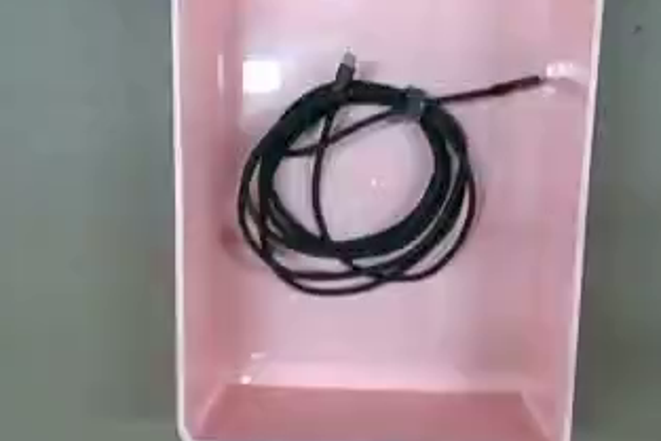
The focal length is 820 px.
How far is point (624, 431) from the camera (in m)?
0.60
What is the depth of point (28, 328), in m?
0.61
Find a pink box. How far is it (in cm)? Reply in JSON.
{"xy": [372, 414], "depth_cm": 56.6}
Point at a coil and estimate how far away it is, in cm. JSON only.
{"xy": [360, 176], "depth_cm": 57.8}
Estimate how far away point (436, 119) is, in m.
0.55
